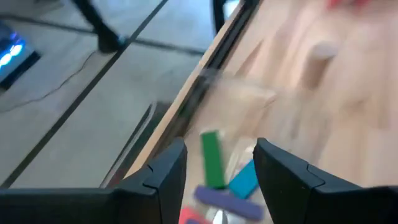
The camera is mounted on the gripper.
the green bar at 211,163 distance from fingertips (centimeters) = 14.6
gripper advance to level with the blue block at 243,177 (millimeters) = 96
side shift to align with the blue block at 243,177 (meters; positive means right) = 0.039
